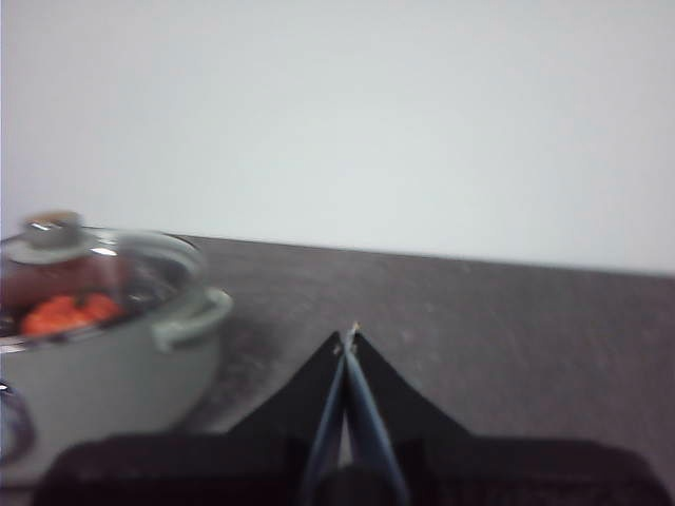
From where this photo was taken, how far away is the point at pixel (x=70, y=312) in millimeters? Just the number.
429
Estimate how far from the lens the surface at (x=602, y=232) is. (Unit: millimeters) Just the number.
732
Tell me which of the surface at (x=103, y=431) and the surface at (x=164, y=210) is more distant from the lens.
surface at (x=164, y=210)
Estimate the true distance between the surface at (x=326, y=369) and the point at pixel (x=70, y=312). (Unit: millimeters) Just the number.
407
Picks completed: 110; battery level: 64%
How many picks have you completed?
110 picks
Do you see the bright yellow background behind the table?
The background behind the table is white, not bright yellow.
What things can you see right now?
I can see a pot with a clear lid, orange and reddish items inside it, a dark table, a pale wall and my gripper.
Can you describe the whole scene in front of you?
I see a dark tabletop with a pale wall behind it. On the left is a greyish pot with a clear lid, and something orange and something reddish show through the lid. My dark gripper is at the bottom of the view, and the rest of the table looks empty.
